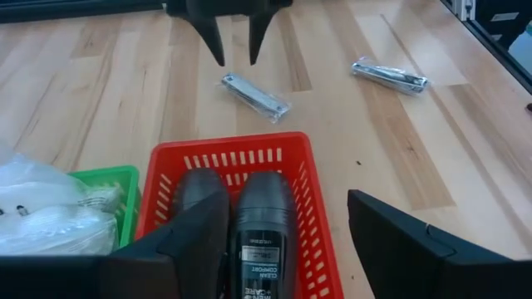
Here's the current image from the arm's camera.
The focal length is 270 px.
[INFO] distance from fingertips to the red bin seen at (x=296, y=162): 4 in
